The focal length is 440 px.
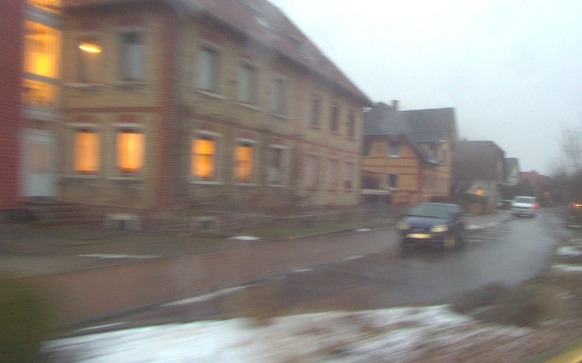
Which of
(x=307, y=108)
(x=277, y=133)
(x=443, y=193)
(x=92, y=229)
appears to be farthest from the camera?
(x=443, y=193)

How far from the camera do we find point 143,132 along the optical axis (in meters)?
14.6

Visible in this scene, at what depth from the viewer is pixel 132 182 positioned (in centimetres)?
1473

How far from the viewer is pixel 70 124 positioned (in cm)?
1592

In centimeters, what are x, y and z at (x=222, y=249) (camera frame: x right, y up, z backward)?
(-162, -159, -1087)

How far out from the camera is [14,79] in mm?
14763

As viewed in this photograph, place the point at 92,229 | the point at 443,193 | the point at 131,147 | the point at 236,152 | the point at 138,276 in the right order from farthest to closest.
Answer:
the point at 443,193 → the point at 236,152 → the point at 131,147 → the point at 92,229 → the point at 138,276

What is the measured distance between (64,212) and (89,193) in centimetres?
98

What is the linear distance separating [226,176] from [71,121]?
5.43m

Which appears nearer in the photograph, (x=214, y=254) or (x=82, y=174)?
(x=214, y=254)

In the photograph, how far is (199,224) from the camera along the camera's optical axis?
1539 cm

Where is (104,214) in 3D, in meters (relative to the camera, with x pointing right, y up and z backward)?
(-6.09, -1.04, -15.17)

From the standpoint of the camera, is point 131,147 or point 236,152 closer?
point 131,147

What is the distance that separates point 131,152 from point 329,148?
1114 cm

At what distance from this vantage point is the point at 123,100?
1498 cm

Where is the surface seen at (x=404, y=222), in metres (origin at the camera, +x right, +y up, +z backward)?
(3.63, -1.25, -13.72)

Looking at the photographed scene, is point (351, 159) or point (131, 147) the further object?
point (351, 159)

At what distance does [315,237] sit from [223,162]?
4605 millimetres

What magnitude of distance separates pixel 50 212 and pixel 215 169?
5262 millimetres

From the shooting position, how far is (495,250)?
13.1 m

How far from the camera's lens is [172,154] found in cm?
1445

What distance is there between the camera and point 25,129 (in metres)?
15.1

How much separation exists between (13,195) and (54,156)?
189 centimetres
